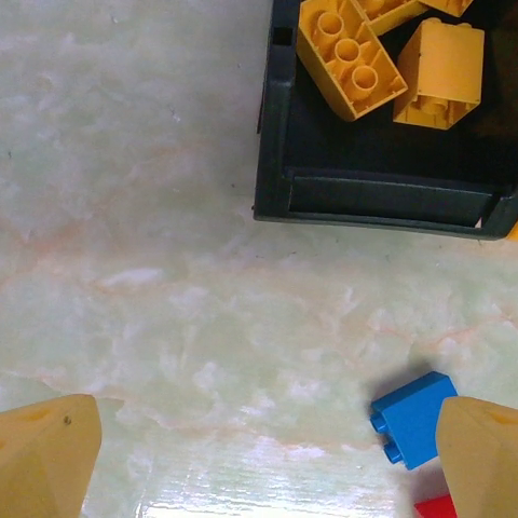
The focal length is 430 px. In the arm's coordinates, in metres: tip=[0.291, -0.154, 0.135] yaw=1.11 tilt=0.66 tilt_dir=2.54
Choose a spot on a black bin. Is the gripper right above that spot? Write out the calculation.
Black bin: pixel (382, 199)
Spot straight below the gripper: (243, 351)
Gap right in the picture ≈ 0.058 m
Gap up in the picture ≈ 0.070 m
Picture right, in the arm's axes = (cos(yaw), sin(yaw)) = (cos(1.11), sin(1.11)) = (0.445, 0.896)
Picture up, in the arm's axes = (-sin(yaw), cos(yaw)) = (-0.896, 0.445)
Move = gap right × picture right + gap up × picture up = 0.058 × (0.445, 0.896) + 0.070 × (-0.896, 0.445) = (-0.037, 0.083) m
Target = tip + move = (0.291, -0.154) + (-0.037, 0.083) = (0.254, -0.071) m
Length of the move = √((-0.037)² + 0.083²) = 0.091 m
Lined up (within 0.02 m)? 0.091 ≥ 0.02, so no
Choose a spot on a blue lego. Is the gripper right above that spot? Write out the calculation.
Blue lego: pixel (413, 419)
Spot straight below the gripper: (243, 351)
Gap right in the picture ≈ 0.082 m
Gap up in the picture ≈ -0.030 m
Picture right, in the arm's axes = (cos(yaw), sin(yaw)) = (cos(1.11), sin(1.11)) = (0.445, 0.896)
Picture up, in the arm's axes = (-sin(yaw), cos(yaw)) = (-0.896, 0.445)
Move = gap right × picture right + gap up × picture up = 0.082 × (0.445, 0.896) + (-0.030) × (-0.896, 0.445) = (0.063, 0.060) m
Target = tip + move = (0.291, -0.154) + (0.063, 0.060) = (0.354, -0.094) m
Length of the move = √(0.063² + 0.060²) = 0.087 m
Lined up (within 0.02 m)? 0.087 ≥ 0.02, so no
